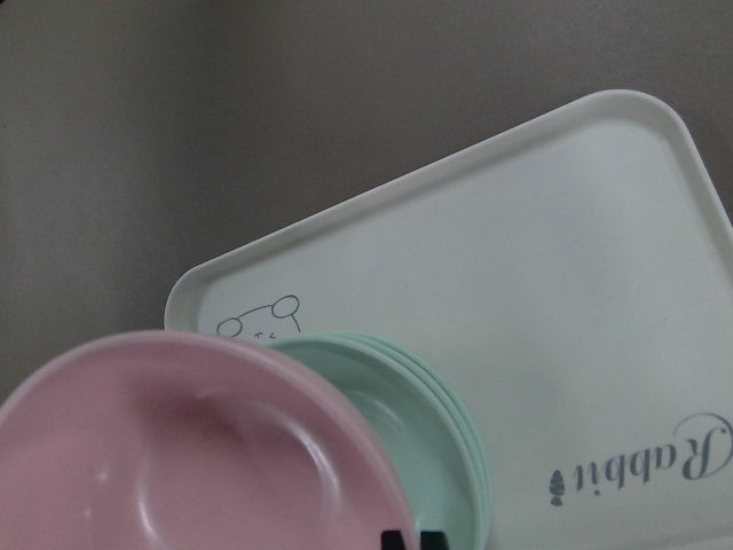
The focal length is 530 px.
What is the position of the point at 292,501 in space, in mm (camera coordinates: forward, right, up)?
(196, -28, -84)

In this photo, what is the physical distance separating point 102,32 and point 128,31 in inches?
0.98

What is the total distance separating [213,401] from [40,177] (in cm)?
30.0

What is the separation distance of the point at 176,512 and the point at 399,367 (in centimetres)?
12.3

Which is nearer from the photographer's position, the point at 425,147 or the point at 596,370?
the point at 596,370

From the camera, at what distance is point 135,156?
367 mm

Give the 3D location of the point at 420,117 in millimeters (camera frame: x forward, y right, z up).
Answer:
(298, 30, 88)

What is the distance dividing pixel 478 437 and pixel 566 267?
3.80 inches

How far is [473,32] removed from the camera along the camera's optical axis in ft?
0.95

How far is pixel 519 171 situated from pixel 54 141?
0.34 metres

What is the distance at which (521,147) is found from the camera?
27.5 cm

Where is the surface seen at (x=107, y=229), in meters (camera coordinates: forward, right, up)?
(0.371, -0.183, 0.031)

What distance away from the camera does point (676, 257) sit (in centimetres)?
24.9

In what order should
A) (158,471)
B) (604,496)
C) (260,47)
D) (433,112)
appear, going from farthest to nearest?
(260,47) → (433,112) → (604,496) → (158,471)

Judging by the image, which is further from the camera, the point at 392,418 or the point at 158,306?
the point at 158,306

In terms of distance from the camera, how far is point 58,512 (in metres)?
0.19

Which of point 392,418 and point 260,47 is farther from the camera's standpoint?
point 260,47

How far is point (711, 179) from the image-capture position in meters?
0.25

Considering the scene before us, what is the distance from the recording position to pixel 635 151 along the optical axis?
0.845 ft

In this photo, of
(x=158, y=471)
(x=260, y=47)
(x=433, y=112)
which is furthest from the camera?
(x=260, y=47)

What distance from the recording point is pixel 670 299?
0.814 feet

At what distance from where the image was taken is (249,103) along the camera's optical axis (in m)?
0.34

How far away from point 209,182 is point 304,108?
0.08 metres
